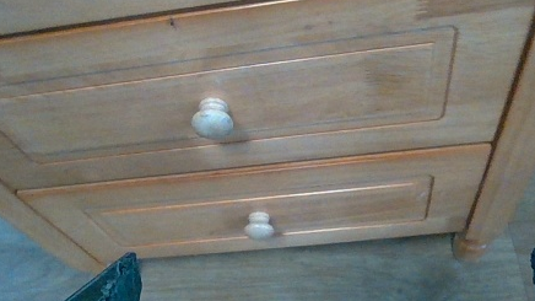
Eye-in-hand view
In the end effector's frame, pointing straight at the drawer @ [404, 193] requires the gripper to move down.
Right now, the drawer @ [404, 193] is 32.7 cm from the gripper tips.
